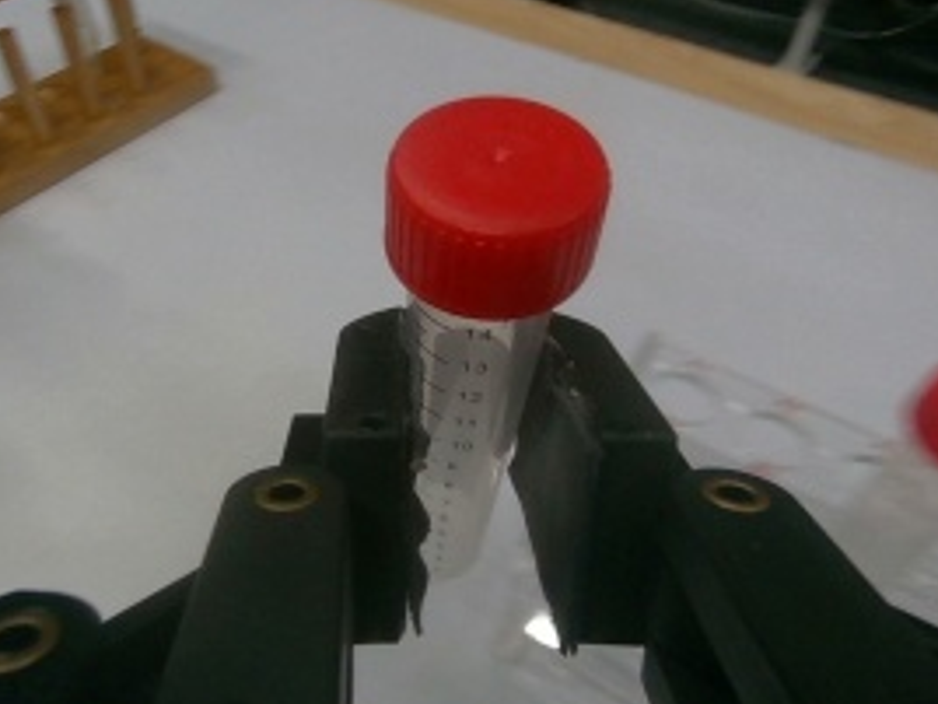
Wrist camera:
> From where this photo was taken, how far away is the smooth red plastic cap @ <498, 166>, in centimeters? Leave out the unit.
6
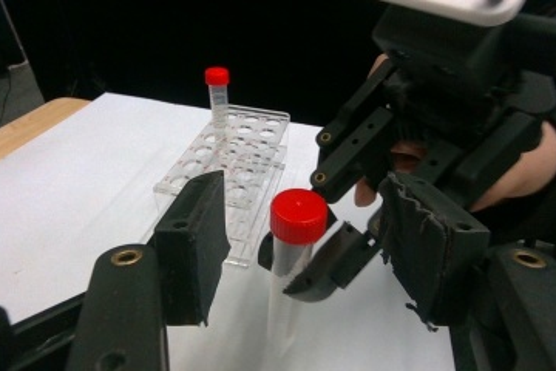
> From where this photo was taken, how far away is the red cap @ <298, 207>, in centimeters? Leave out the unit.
12
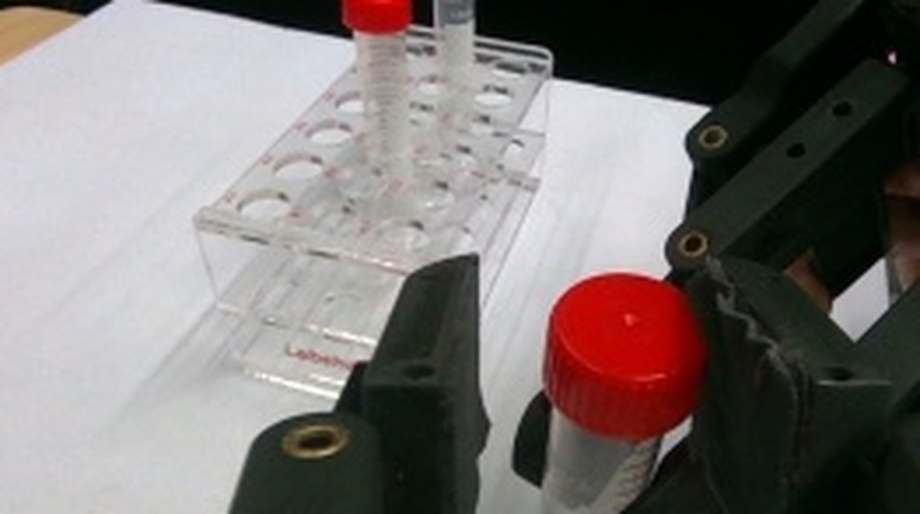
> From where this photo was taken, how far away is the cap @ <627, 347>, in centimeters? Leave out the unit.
10
